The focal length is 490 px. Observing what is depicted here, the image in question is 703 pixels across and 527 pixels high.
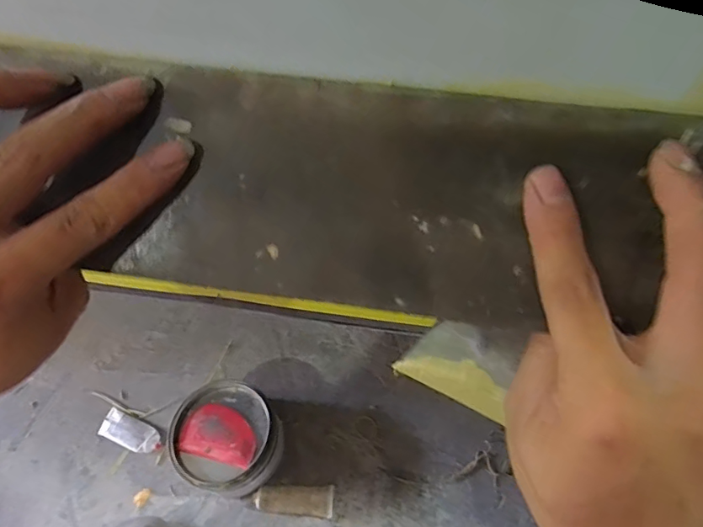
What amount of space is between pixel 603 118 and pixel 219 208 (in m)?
0.15

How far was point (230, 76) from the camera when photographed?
0.638ft

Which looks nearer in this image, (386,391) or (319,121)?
(319,121)

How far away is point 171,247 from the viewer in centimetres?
20.2

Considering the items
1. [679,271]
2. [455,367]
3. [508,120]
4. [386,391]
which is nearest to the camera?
[679,271]

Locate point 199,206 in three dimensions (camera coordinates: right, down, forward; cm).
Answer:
(-6.3, -2.4, 20.0)

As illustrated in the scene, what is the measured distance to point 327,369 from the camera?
0.83 meters

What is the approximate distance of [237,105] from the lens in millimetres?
195

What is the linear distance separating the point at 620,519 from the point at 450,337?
100mm

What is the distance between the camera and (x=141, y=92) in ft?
0.63

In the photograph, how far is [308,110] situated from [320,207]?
0.04 meters

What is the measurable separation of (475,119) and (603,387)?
10.8 cm

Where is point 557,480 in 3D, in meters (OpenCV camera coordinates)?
(0.076, 0.080, 0.181)

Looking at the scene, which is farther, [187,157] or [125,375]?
[125,375]

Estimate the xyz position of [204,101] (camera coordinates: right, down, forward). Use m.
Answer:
(-0.060, -0.066, 0.197)

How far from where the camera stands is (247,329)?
87.5 centimetres

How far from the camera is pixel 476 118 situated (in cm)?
19.0

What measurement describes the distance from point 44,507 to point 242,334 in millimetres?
391

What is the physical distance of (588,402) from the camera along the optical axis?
16.9 cm

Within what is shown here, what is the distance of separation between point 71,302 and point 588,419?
0.22 metres

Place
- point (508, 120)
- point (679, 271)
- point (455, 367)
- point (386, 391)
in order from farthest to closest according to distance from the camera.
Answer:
point (386, 391) → point (455, 367) → point (508, 120) → point (679, 271)

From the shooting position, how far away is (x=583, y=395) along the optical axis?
0.560 ft
